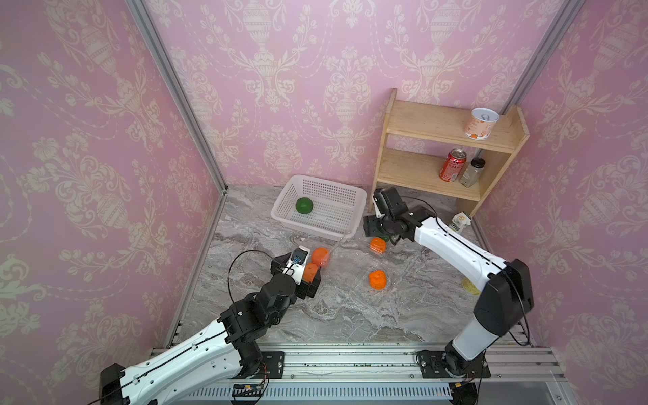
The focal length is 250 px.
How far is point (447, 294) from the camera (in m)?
0.898
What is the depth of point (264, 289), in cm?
52.2
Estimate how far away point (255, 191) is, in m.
1.214
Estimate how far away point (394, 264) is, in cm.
96.9
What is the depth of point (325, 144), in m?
1.071
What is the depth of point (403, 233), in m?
0.606
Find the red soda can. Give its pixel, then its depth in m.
(451, 167), 0.885 m
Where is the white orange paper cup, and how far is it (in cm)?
(480, 126), 72.4 cm
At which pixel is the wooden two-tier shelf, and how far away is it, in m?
(445, 126), 0.802 m
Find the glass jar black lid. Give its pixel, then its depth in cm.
(470, 179), 89.8 cm
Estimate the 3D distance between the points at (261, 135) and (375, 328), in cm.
85.6
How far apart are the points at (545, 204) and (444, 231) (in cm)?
51.3
